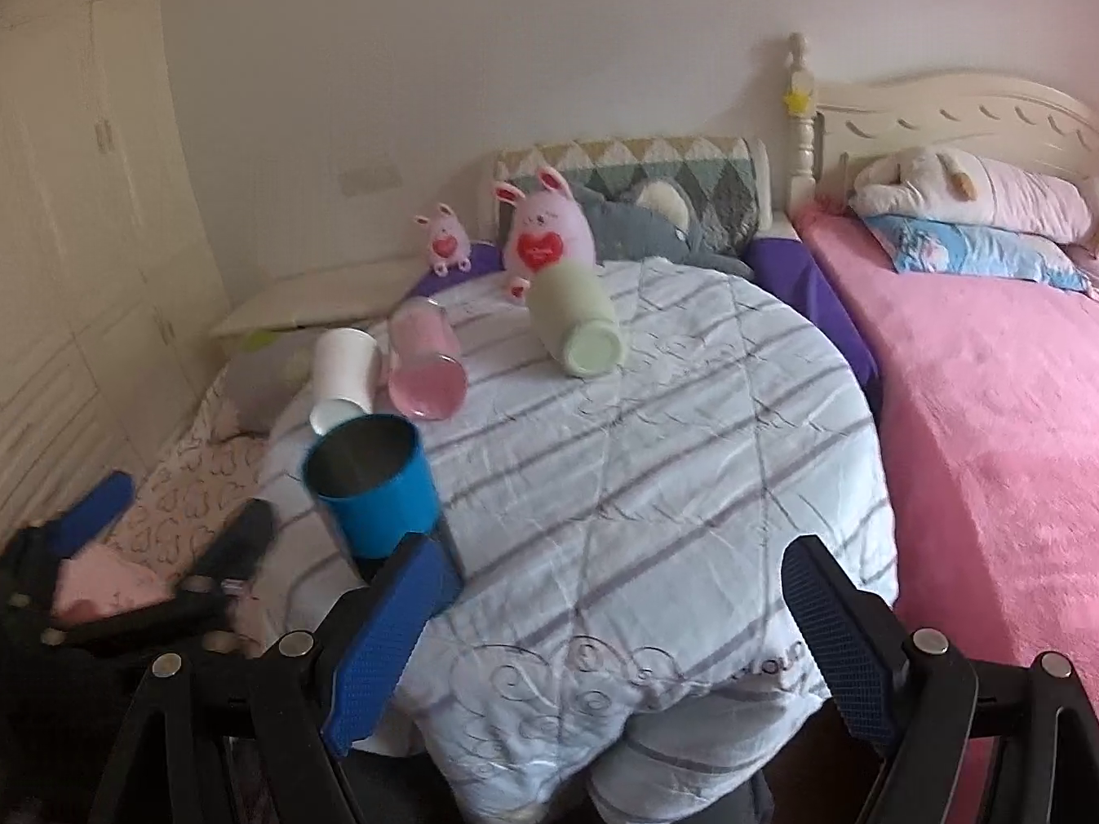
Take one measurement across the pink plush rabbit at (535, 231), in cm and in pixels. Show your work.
Physical size ≈ 10.1 cm
Opposite edges: (506, 242), (583, 214)
Size in pixels = √((583 − 506)² + (242 − 214)²) = 82 px
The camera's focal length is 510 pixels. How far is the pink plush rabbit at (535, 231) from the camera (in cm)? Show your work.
Depth = focal length × physical size ÷ size in pixels = 510 × 10.1 ÷ 82 = 62.8 cm
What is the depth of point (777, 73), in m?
1.092
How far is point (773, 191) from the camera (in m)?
1.284
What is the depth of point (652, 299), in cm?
56.6
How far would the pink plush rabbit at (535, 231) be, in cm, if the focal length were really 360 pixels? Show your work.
Depth = focal length × physical size ÷ size in pixels = 360 × 10.1 ÷ 82 = 44.3 cm
